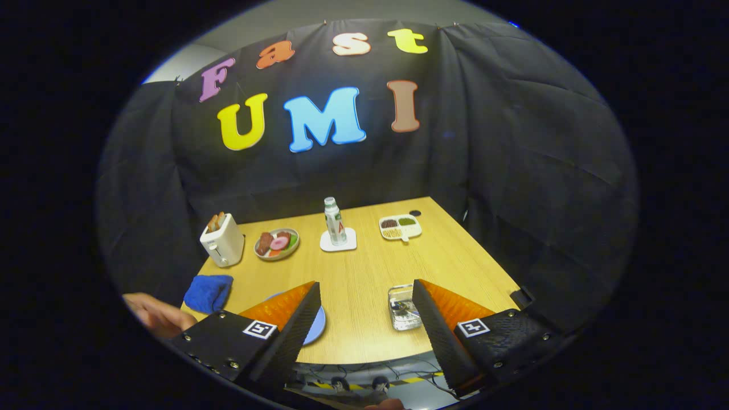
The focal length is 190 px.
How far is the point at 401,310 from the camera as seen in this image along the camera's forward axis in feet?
1.20

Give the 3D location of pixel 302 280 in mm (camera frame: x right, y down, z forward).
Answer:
(-210, 244, 523)

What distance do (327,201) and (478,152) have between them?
70.6 cm

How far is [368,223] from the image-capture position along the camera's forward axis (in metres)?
0.81

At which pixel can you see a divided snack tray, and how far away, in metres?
[400,227], 0.720 metres

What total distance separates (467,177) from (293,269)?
912 millimetres

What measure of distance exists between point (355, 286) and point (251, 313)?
0.45 metres

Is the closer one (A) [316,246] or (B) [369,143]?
(A) [316,246]

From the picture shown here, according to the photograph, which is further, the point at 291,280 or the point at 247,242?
the point at 247,242

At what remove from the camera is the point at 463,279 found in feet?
1.47

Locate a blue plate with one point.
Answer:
(316, 326)

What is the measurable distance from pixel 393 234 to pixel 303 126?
64.4 centimetres

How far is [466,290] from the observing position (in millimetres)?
414

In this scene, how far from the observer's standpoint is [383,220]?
0.80 m

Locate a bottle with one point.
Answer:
(334, 221)

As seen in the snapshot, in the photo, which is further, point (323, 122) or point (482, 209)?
point (482, 209)

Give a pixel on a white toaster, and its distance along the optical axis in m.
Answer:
[223,244], 0.535 m

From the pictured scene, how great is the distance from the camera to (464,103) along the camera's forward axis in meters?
0.64

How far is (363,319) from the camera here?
0.38 m

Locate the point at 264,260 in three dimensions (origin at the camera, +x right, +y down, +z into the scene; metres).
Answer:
(-0.408, 0.215, 0.626)

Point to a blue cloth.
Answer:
(209, 292)

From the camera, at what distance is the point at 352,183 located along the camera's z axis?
867 millimetres

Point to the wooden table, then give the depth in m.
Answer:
[364, 267], 0.557 m
